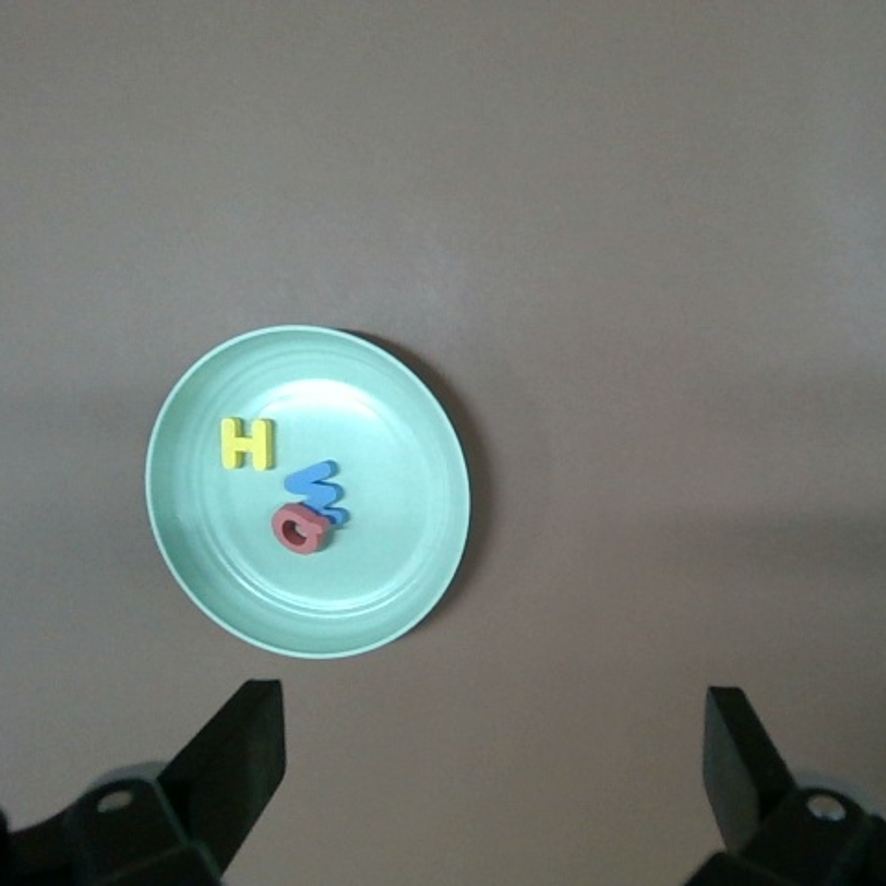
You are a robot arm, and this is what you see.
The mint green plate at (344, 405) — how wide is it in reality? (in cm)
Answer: 19.8 centimetres
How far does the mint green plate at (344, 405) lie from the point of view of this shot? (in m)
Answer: 0.429 metres from the camera.
